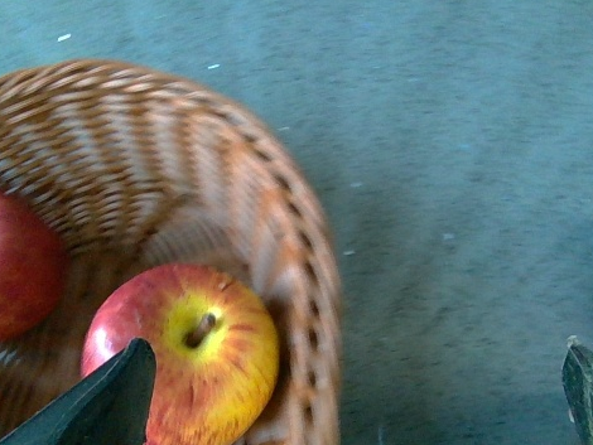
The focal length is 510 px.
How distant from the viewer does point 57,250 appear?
0.775 feet

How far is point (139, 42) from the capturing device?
13.77 inches

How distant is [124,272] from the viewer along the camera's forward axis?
254 millimetres

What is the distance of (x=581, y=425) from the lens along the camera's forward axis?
0.089 meters

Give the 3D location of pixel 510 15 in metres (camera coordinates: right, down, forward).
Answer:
(0.147, -0.142, 0.348)

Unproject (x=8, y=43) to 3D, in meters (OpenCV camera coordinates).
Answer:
(-0.199, -0.124, 0.358)

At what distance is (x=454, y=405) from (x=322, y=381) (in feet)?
0.381

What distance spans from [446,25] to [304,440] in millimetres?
299

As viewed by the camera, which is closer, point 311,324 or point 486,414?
point 311,324

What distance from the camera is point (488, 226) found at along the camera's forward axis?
0.911 feet

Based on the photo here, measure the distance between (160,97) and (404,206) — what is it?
14.3 cm

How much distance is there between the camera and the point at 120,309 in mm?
181

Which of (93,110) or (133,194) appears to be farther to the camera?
(133,194)

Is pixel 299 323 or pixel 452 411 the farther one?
pixel 452 411

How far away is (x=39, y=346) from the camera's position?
0.782ft

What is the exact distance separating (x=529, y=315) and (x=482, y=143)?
107 millimetres

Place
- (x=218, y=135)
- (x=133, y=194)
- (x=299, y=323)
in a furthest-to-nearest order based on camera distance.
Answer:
1. (x=133, y=194)
2. (x=218, y=135)
3. (x=299, y=323)

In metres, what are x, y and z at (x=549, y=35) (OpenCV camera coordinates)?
(0.170, -0.125, 0.339)

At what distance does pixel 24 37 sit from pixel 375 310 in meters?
0.306

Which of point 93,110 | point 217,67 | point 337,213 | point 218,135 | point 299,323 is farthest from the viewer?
point 217,67

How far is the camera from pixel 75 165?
0.248 m

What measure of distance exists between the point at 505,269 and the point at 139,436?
0.736ft

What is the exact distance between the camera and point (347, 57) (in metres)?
0.335
